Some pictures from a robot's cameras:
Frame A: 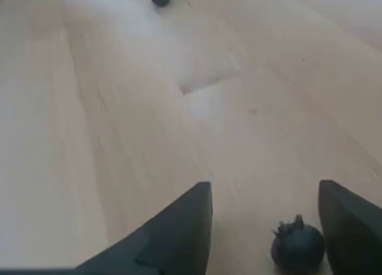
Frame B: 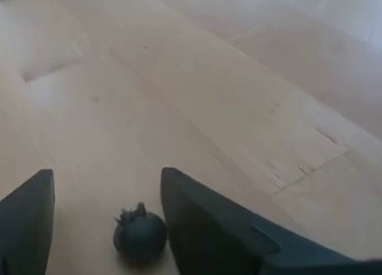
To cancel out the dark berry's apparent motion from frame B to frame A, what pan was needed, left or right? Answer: Right.
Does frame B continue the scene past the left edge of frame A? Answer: No.
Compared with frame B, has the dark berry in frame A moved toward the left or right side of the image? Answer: Right.
